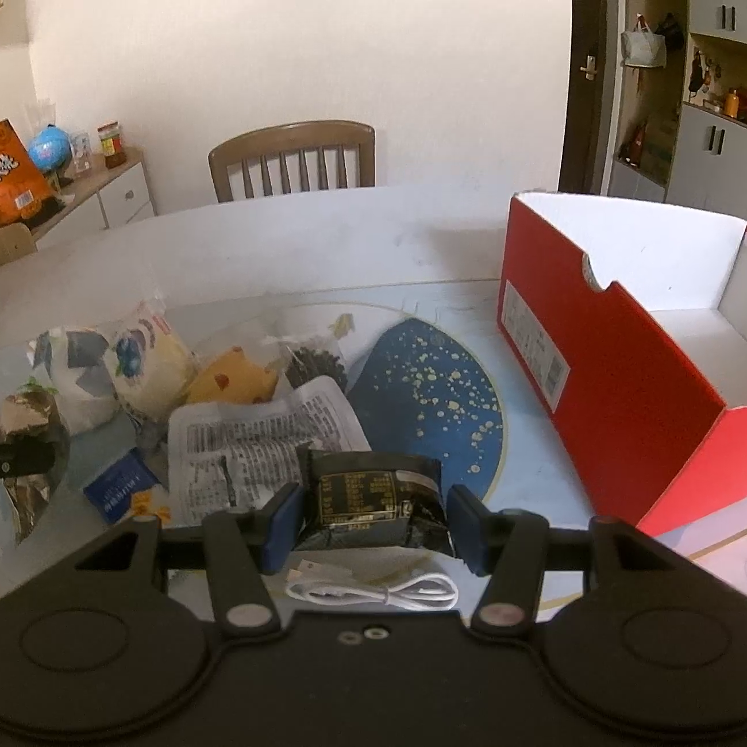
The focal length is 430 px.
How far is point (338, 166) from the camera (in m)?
1.093
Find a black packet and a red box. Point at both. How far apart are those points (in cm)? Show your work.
Black packet: pixel (369, 499), depth ≈ 14.4 cm
Red box: pixel (681, 354), depth ≈ 13.7 cm
Gap in the image plane ≈ 13.3 cm
Depth gap = 14.4 − 13.7 = 0.7 cm
Distance = √(gap in the image plane² + depth gap²) = √(13.3² + 0.7²) = 13.3 cm
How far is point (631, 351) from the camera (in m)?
0.170
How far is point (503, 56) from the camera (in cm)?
89.8
